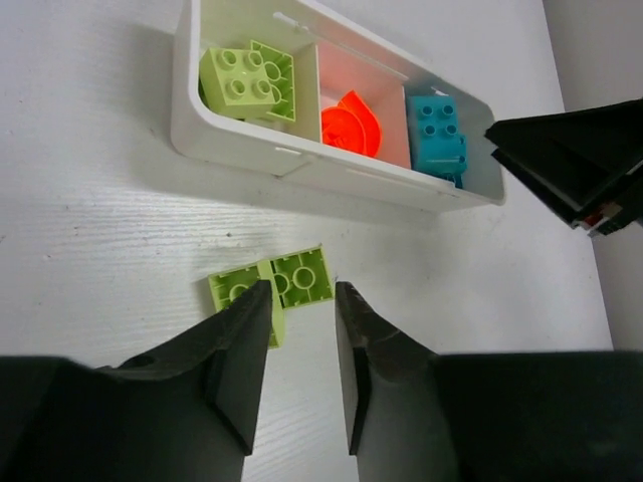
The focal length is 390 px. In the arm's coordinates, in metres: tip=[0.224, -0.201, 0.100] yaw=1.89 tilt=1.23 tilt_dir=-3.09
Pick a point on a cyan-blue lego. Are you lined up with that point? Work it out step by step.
Cyan-blue lego: pixel (438, 145)
Going straight down, the gripper lands at: (210, 310)
Offset right in the image ~ 0.144 m
Offset up in the image ~ 0.124 m
Image right, in the arm's axes = (cos(yaw), sin(yaw)) = (cos(1.89), sin(1.89)) = (-0.314, 0.949)
Image up, in the arm's axes = (-sin(yaw), cos(yaw)) = (-0.949, -0.314)
Move = offset right * image right + offset up * image up = 0.144 * (-0.314, 0.949) + 0.124 * (-0.949, -0.314) = (-0.163, 0.098) m
Goal = tip + move = (0.224, -0.201) + (-0.163, 0.098) = (0.061, -0.103) m
Length of the move = sqrt((-0.163)**2 + 0.098**2) = 0.190 m
Lined up (within 0.02 m)? 0.190 >= 0.02, so no
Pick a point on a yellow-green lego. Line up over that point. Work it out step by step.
Yellow-green lego: pixel (279, 64)
Going straight down, the gripper lands at: (210, 310)
Offset right in the image ~ 0.026 m
Offset up in the image ~ 0.160 m
Image right, in the arm's axes = (cos(yaw), sin(yaw)) = (cos(1.89), sin(1.89)) = (-0.314, 0.949)
Image up, in the arm's axes = (-sin(yaw), cos(yaw)) = (-0.949, -0.314)
Move = offset right * image right + offset up * image up = 0.026 * (-0.314, 0.949) + 0.160 * (-0.949, -0.314) = (-0.160, -0.026) m
Goal = tip + move = (0.224, -0.201) + (-0.160, -0.026) = (0.064, -0.227) m
Length of the move = sqrt((-0.160)**2 + (-0.026)**2) = 0.162 m
Lined up to begin with (within 0.02 m)? 0.162 >= 0.02, so no
